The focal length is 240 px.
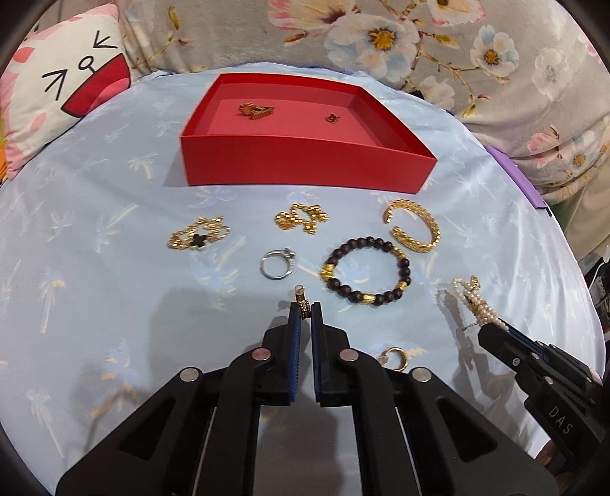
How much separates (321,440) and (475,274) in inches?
7.84

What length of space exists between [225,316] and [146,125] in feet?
1.001

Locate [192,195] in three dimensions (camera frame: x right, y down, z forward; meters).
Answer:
(-0.095, -0.044, 0.179)

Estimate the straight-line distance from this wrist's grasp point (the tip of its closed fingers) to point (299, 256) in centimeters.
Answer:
4.3

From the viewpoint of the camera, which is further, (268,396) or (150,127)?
(150,127)

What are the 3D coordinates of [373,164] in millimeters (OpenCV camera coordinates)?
(64, -77, 201)

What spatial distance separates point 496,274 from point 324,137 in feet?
0.876

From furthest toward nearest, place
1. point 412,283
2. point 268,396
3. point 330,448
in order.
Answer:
1. point 412,283
2. point 330,448
3. point 268,396

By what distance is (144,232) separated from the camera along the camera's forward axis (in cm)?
14.8

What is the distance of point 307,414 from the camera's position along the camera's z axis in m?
0.102

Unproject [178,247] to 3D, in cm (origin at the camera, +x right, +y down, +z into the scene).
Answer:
(-8.8, 0.0, 14.7)

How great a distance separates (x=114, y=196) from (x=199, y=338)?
16.0cm

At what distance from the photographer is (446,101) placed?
1.565 feet

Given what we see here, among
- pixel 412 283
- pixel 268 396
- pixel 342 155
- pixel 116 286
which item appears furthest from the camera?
pixel 342 155

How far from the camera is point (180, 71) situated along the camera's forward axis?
15.76 inches

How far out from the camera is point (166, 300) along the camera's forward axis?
0.406 feet

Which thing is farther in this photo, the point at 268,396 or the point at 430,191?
the point at 430,191

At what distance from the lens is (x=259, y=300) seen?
0.138m

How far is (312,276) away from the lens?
0.509 feet

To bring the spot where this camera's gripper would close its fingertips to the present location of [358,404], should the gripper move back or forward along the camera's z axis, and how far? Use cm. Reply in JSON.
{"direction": "back", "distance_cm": 7.4}

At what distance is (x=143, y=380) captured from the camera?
0.092 metres

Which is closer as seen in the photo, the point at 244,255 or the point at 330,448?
the point at 330,448

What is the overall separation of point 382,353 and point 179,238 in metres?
0.156

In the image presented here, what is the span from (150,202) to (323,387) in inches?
7.48

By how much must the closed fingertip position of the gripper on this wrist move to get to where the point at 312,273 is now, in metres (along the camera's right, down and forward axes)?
(0.005, -0.018, 0.026)

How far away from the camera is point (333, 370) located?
73 mm

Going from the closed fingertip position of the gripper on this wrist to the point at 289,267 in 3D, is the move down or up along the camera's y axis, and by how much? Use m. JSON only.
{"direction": "up", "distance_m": 0.022}
